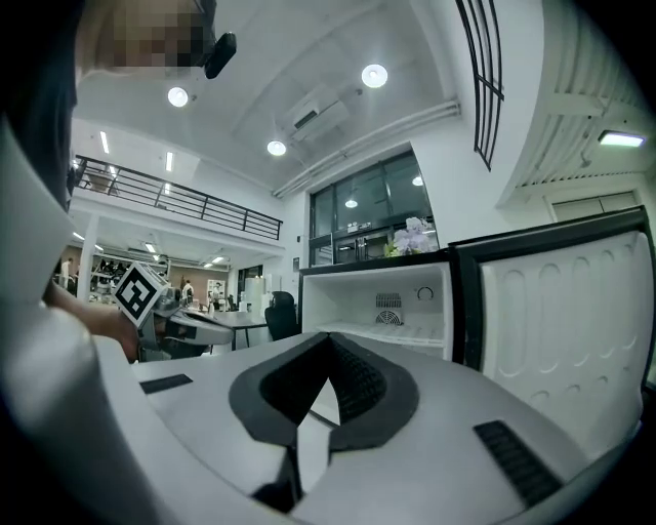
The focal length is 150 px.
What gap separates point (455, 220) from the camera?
237.4 cm

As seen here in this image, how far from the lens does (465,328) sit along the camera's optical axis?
0.165m

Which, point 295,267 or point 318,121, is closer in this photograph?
point 318,121

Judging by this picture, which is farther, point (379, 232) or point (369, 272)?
point (379, 232)

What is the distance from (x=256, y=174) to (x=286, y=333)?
5618 mm

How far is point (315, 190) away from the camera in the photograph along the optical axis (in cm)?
518.8

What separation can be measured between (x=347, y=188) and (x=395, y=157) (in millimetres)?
1636

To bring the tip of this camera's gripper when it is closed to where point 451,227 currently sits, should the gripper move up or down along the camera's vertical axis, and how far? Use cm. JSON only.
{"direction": "up", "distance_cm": 63.2}

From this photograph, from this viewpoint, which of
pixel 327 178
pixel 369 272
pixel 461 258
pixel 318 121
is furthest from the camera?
pixel 327 178

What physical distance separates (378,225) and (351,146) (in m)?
2.308

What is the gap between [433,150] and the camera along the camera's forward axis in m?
2.671

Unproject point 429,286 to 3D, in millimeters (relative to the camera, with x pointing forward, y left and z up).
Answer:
(418, -304, -86)

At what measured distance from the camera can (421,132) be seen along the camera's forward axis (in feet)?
9.256

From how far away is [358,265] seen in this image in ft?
1.172

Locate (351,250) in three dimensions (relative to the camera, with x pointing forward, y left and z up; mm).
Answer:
(4065, -571, 202)

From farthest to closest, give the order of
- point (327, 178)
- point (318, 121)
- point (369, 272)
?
point (327, 178), point (318, 121), point (369, 272)

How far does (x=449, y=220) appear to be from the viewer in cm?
244.8

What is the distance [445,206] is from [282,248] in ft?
16.281

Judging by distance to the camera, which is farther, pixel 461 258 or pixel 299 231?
pixel 299 231

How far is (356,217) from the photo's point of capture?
163.85 inches

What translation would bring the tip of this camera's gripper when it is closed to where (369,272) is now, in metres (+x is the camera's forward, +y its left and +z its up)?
(0.231, -0.096, 0.022)

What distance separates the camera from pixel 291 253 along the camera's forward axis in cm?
513.8

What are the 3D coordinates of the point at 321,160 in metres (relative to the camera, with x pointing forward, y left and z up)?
(4.152, 0.242, 2.904)

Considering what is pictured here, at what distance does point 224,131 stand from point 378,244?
18.036 feet

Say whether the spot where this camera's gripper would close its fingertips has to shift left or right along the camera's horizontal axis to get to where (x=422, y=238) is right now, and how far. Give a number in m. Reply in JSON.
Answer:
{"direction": "right", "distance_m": 0.221}

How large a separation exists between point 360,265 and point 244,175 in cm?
589.5

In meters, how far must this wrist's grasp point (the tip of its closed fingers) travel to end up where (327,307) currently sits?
0.432
